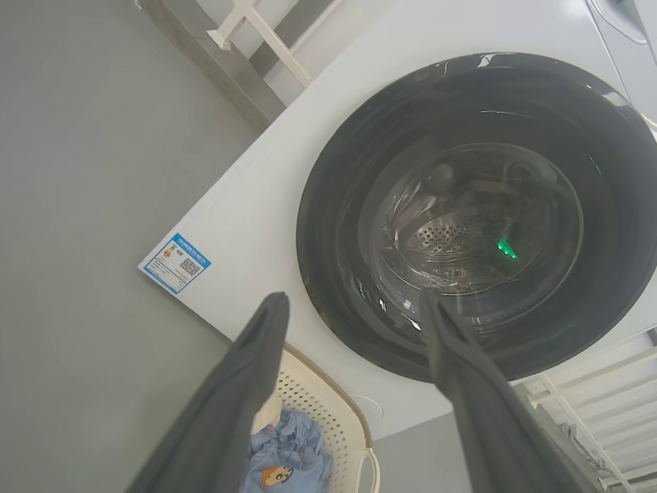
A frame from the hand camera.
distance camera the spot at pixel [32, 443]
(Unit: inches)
About 15.2 in.

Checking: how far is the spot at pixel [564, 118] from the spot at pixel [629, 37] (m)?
Roughly 0.104 m in a straight line.

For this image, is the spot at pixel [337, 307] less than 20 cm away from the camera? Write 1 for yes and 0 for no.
0

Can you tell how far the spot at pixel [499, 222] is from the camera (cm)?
48.6 cm, roughly.

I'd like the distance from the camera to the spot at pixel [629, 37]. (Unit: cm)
Approximately 32.6 cm.

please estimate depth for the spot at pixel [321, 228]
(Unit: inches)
Looks like 18.3 in.

